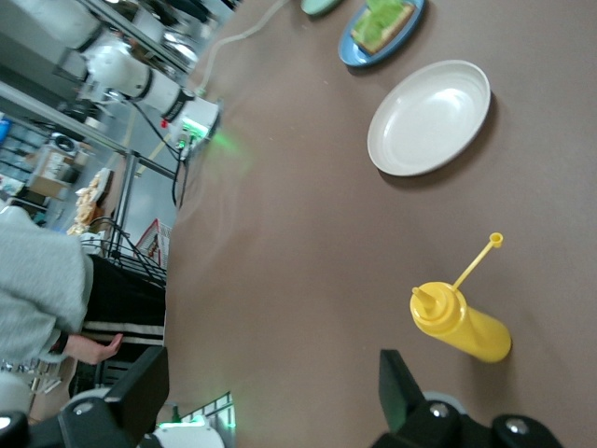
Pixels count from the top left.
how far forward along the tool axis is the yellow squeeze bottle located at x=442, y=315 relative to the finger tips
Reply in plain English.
The forward distance from the fingertips along the tool axis to the yellow squeeze bottle located at x=442, y=315 is 0.119 metres.
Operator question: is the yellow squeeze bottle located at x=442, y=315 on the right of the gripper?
yes
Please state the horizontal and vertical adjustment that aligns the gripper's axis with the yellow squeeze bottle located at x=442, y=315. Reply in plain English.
In the gripper's own frame, pointing the fingers straight at the yellow squeeze bottle located at x=442, y=315 calls for a shift of 0.125 metres to the right and 0.026 metres down.
